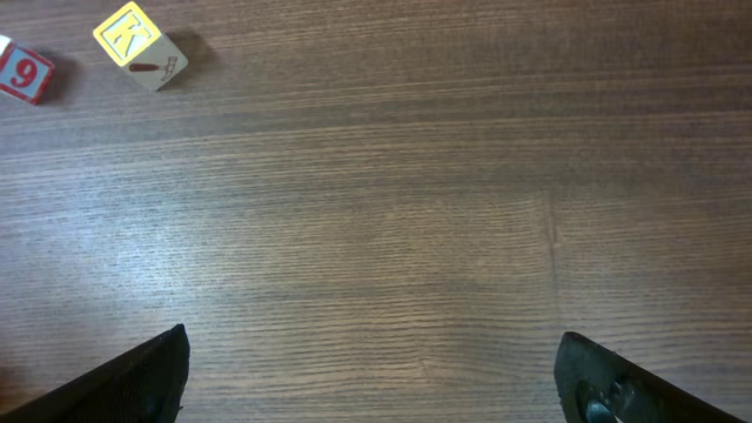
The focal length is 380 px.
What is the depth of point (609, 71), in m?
0.226
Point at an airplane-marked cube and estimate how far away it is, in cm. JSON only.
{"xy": [139, 47], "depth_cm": 20.9}
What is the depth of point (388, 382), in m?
0.205
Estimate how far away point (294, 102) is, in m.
0.231
